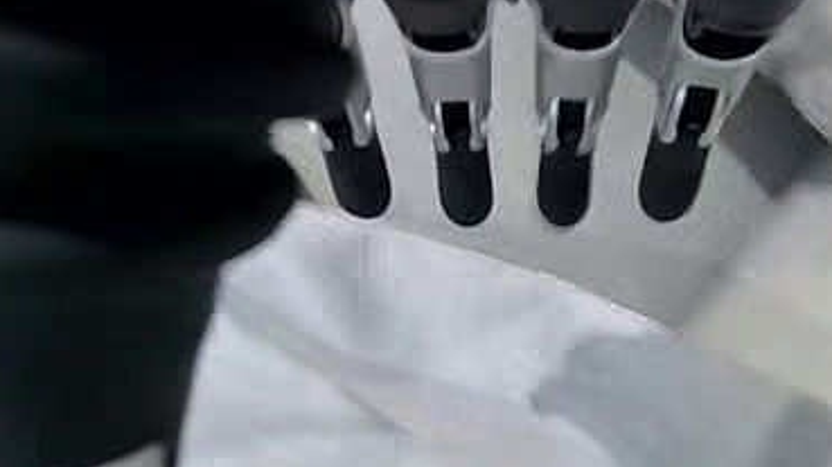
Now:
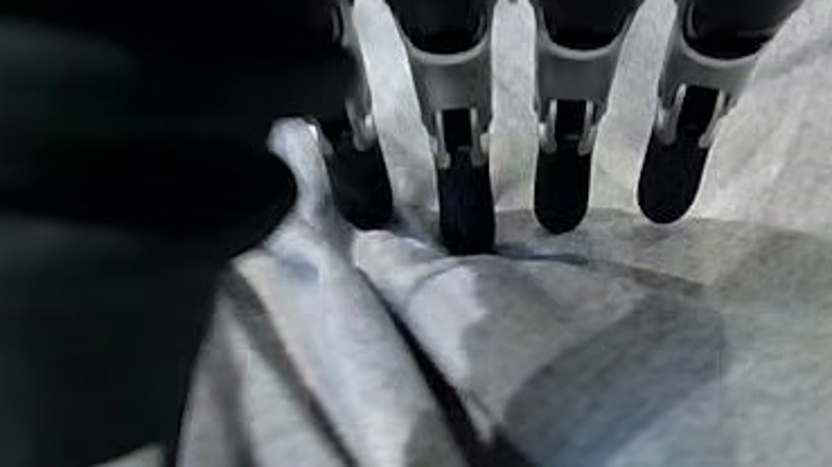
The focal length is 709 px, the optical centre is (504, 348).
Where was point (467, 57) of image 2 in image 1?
on the gripper
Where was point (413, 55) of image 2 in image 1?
on the gripper
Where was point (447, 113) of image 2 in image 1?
on the gripper
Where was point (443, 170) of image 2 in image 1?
on the gripper
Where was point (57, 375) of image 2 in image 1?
on the gripper
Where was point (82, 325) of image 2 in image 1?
on the gripper
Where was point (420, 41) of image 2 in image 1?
on the gripper
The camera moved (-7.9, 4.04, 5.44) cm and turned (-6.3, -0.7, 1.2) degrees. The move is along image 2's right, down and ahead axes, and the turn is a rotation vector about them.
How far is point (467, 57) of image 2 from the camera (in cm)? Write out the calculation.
Same point in image 1: it moves with the camera, so can't triangulate
Depth ≈ 13.2 cm
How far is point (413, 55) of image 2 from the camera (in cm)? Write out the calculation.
Same point in image 1: it moves with the camera, so can't triangulate
Depth ≈ 13.1 cm
